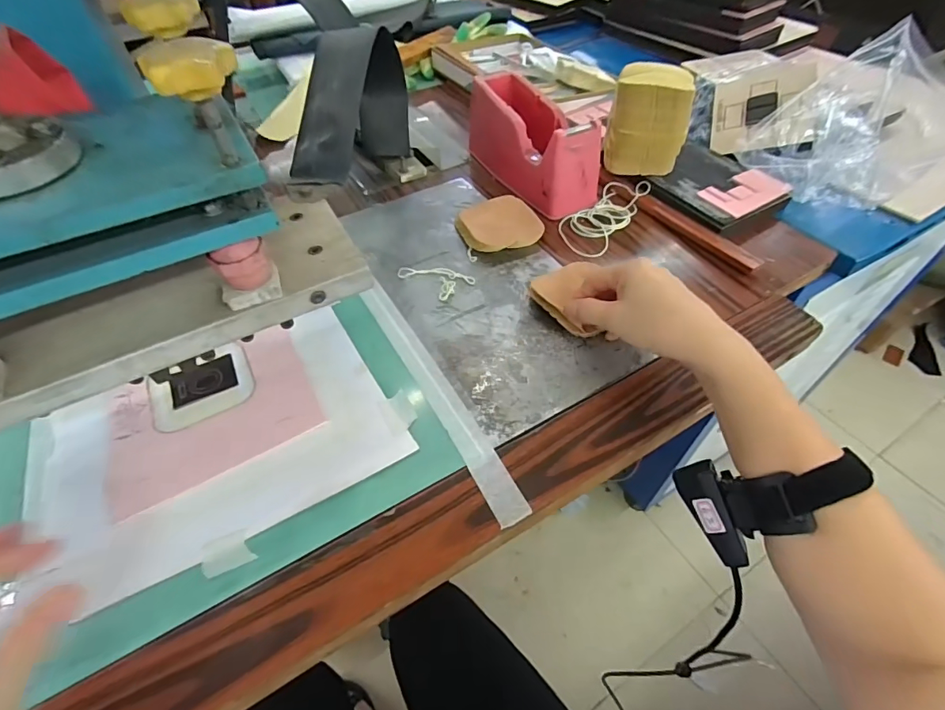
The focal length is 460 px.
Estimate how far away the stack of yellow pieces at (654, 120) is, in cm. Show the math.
Opposite edges: (659, 63), (634, 177)
True span: about 13.5 cm
Span in the image = sqrt((659 - 634)^2 + (177 - 63)^2) = 117 px
Depth = focal length * true span / span in the image = 460 * 13.5 / 117 = 53.1 cm
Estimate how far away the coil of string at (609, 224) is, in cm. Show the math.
Opposite edges: (568, 247), (650, 183)
True span: about 11.9 cm
Span in the image = sqrt((650 - 568)^2 + (247 - 183)^2) = 104 px
Depth = focal length * true span / span in the image = 460 * 11.9 / 104 = 52.6 cm
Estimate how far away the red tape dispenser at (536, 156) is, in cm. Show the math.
Opposite edges: (470, 108), (598, 185)
True span: about 18.1 cm
Span in the image = sqrt((598 - 470)^2 + (185 - 108)^2) = 149 px
Depth = focal length * true span / span in the image = 460 * 18.1 / 149 = 55.9 cm
